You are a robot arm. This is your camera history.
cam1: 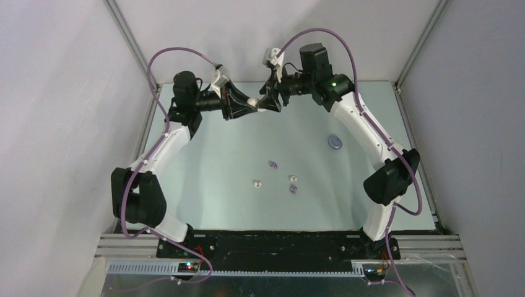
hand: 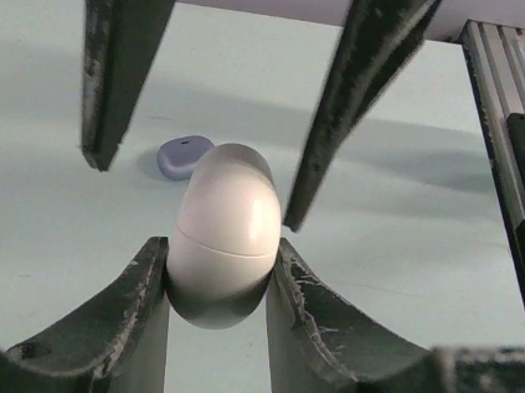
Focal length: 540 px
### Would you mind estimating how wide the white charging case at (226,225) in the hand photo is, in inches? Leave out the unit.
0.9

